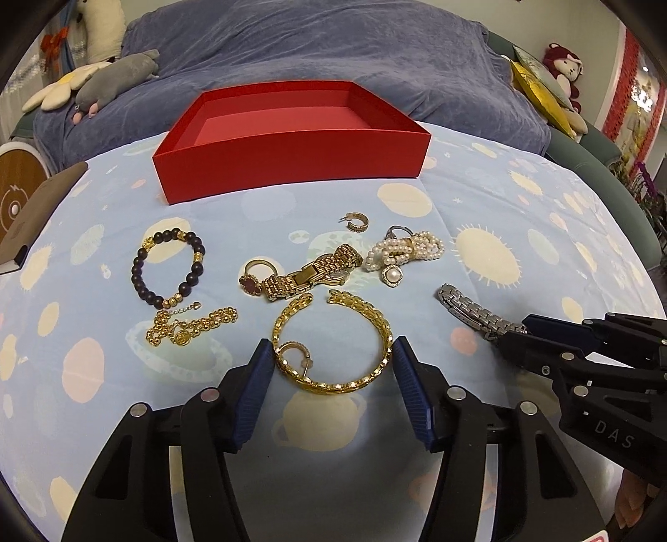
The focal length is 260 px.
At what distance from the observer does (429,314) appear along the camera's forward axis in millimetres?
147

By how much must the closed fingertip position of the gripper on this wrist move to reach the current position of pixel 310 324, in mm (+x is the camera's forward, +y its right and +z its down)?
(6, -13, -12)

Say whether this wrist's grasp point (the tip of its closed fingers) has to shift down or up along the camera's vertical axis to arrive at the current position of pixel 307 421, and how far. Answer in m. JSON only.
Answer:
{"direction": "down", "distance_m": 0.030}

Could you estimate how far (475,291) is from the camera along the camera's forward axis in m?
0.16

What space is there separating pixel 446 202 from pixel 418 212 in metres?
0.04

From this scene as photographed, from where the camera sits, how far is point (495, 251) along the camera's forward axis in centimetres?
18.7

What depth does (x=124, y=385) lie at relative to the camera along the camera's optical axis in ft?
0.33

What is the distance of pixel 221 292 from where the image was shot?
143 mm

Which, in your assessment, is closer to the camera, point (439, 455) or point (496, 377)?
point (439, 455)

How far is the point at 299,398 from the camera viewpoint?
11.3 cm

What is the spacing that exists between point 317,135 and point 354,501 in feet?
0.76

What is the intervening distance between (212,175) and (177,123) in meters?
0.10

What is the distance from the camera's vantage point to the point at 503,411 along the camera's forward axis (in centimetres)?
6.7

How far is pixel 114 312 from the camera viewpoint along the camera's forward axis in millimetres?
124

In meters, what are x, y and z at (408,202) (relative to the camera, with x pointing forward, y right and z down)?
(0.210, 0.063, -0.067)

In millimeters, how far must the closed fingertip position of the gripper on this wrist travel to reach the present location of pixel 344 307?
25

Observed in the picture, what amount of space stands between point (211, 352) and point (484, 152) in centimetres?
44.0

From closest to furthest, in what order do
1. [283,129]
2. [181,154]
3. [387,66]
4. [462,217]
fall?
[181,154] < [462,217] < [283,129] < [387,66]

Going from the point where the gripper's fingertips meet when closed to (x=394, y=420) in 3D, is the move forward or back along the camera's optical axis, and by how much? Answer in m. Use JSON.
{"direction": "back", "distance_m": 0.021}

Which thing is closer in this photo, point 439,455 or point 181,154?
point 439,455

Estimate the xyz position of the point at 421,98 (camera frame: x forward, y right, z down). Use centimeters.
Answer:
(66.4, 28.3, -60.0)

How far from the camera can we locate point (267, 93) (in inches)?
12.24

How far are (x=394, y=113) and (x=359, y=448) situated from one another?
1.020 ft

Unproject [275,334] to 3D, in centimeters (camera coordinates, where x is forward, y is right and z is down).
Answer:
(12.8, -3.0, 2.7)

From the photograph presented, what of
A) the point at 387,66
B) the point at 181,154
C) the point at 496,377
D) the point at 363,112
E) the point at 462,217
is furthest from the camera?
the point at 387,66

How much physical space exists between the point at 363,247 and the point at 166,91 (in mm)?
873

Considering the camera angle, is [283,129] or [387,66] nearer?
[283,129]
